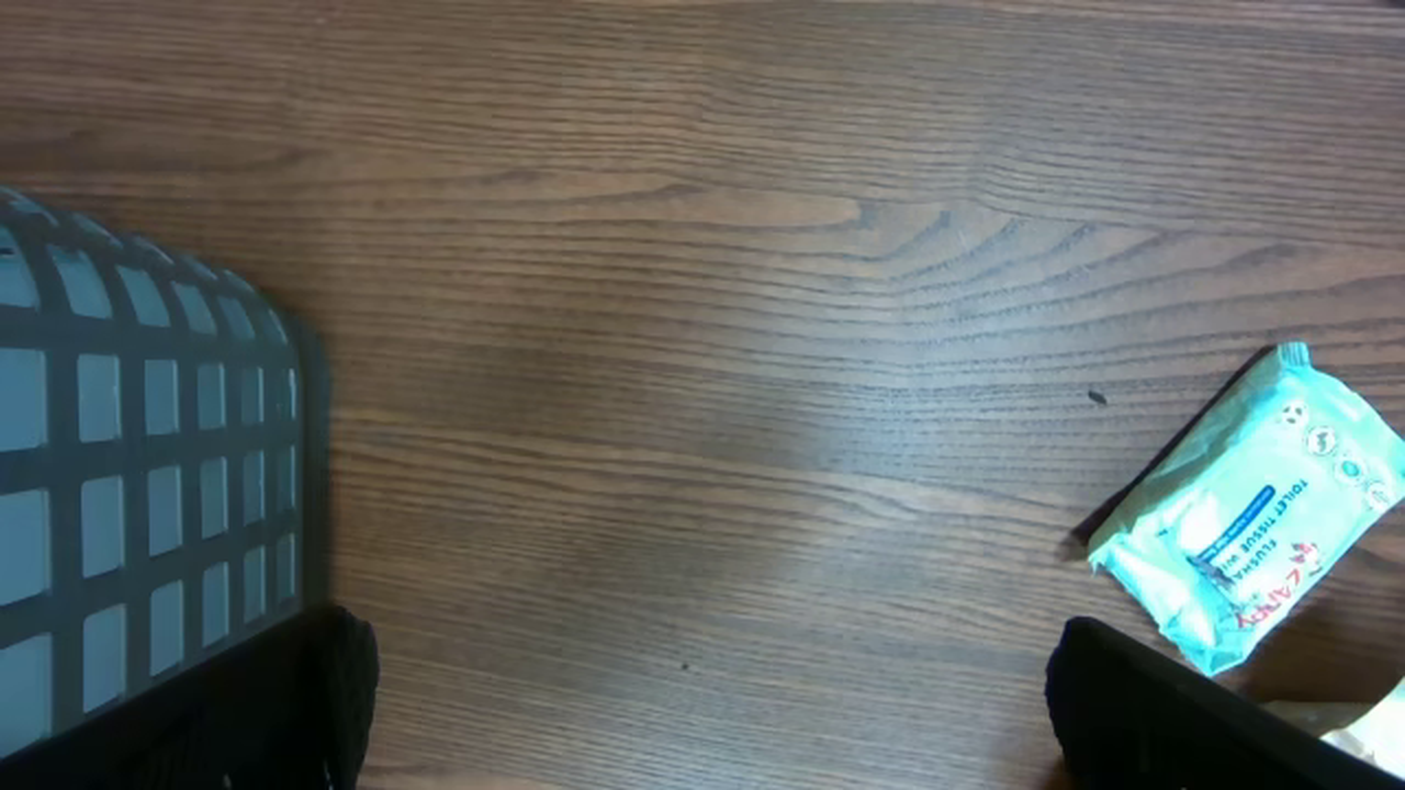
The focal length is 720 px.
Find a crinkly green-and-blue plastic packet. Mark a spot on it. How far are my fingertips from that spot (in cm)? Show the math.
Where the fingertips would meet: at (697, 648), depth ≈ 9.5 cm
Crinkly green-and-blue plastic packet: at (1226, 534), depth ≈ 28.3 cm
Ahead = object depth - fingertip depth = 28.3 - 9.5 = 18.8 cm
Right of the fingertips ≈ 21.0 cm
Down from the fingertips ≈ 2.2 cm
Straight-line distance = √(ahead² + right² + down²) = √(18.8² + 21.0² + 2.2²) = 28.3 cm
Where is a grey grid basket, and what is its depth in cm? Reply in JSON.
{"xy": [154, 402], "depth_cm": 20.7}
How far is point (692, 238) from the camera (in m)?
0.326
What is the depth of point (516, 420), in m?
0.333
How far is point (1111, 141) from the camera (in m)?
0.311
